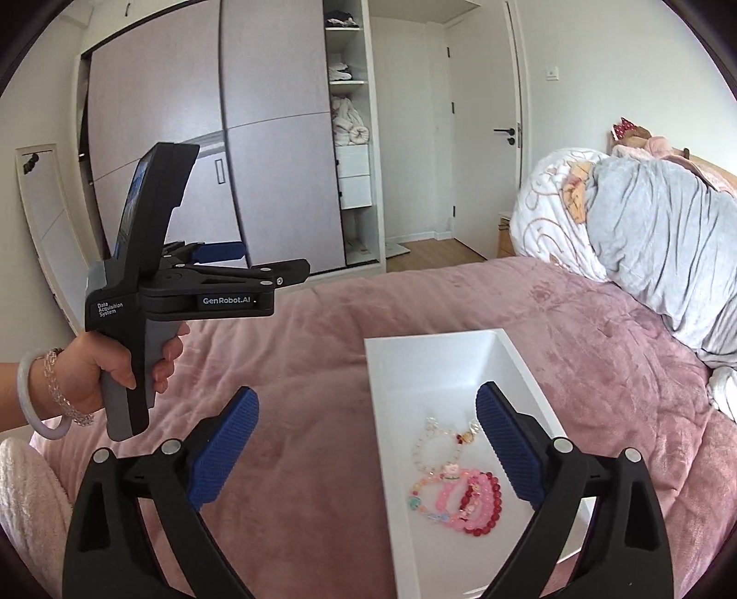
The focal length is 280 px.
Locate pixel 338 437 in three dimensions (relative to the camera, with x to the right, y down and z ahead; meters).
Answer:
(-0.037, 0.163, 0.323)

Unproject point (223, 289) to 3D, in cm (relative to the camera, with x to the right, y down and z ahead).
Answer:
(-8.0, -0.9, 14.1)

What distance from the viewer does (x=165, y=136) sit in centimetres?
102.8

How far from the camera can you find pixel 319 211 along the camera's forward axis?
1588 millimetres

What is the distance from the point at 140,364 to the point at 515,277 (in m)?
0.705

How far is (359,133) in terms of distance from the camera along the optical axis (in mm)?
1446

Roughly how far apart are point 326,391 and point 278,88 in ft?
5.160

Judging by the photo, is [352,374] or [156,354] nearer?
[156,354]

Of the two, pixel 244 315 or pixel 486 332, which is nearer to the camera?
pixel 244 315

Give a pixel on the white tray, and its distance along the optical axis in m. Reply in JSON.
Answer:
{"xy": [461, 364], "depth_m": 0.373}

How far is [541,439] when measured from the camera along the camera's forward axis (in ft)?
0.232

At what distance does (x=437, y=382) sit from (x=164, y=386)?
0.339m

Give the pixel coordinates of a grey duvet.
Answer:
(668, 258)

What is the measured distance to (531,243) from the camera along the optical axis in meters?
0.722

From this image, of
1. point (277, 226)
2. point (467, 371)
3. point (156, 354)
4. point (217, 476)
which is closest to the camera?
point (217, 476)

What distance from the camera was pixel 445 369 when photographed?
0.374 meters

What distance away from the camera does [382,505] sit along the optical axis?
0.247 m

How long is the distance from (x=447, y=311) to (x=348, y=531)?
0.400 m

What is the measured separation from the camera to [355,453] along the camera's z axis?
0.998ft
